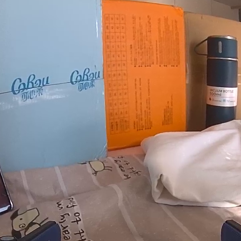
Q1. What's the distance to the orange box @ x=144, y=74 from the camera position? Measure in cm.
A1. Estimated at 46.9 cm.

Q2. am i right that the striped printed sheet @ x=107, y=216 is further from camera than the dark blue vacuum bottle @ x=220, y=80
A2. No

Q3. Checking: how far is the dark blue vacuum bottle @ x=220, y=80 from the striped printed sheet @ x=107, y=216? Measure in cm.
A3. 36.4 cm or so.

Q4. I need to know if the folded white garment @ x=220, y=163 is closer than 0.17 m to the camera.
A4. No

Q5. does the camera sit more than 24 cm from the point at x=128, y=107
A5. Yes

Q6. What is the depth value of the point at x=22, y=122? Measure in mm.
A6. Roughly 304 mm from the viewpoint.

